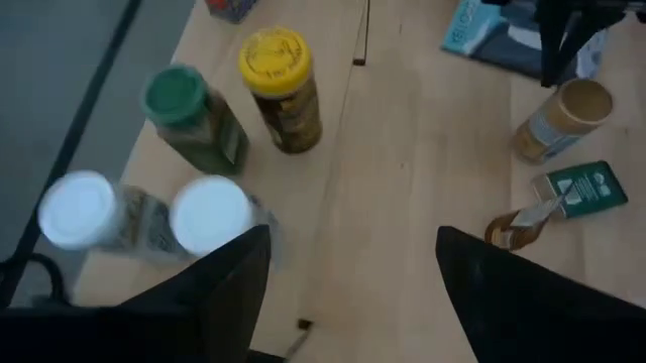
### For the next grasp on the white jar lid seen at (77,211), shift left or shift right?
Left.

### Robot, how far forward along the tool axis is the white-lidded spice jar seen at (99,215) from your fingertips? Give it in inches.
2.8 in.

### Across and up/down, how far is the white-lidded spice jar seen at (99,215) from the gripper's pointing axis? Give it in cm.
Left by 13.9 cm, down by 2.4 cm.

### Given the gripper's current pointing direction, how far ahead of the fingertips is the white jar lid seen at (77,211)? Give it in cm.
7.2 cm.

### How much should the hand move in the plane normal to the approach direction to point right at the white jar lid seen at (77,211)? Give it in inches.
Left by 6.0 in, down by 0.9 in.

